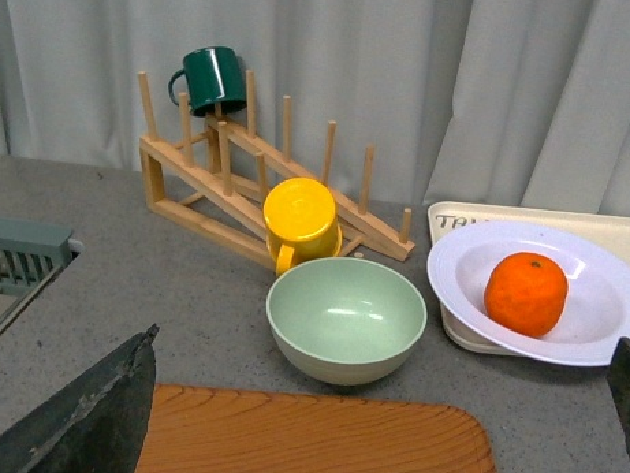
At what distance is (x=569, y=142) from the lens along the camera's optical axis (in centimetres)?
66.0

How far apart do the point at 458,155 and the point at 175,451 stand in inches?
19.33

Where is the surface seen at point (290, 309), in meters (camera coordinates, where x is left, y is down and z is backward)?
(0.022, 0.067, -0.499)

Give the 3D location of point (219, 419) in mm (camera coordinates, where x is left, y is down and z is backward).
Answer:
(74, 141, -417)

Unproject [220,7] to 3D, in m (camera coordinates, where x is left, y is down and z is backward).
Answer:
(0.114, -0.277, -0.670)

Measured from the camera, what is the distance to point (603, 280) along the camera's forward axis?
57.8 cm

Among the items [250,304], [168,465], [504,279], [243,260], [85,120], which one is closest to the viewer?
[168,465]

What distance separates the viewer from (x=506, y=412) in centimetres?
44.7

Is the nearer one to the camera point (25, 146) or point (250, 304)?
point (250, 304)

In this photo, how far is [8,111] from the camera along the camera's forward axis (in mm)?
812

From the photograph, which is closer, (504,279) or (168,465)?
(168,465)

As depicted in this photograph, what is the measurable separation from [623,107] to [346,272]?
0.393 m

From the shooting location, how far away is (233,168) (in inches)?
30.12

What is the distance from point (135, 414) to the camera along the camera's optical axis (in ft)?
0.293

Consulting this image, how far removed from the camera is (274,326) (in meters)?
0.440

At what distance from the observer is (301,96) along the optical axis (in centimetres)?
69.8

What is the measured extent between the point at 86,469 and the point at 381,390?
16.16 inches

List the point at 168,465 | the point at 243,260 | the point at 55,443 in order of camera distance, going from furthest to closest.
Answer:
the point at 243,260 > the point at 168,465 > the point at 55,443

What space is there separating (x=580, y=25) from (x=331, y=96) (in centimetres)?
29.5

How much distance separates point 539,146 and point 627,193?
0.443ft

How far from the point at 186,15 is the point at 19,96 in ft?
0.979

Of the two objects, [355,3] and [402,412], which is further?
[355,3]

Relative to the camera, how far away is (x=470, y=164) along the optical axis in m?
0.703
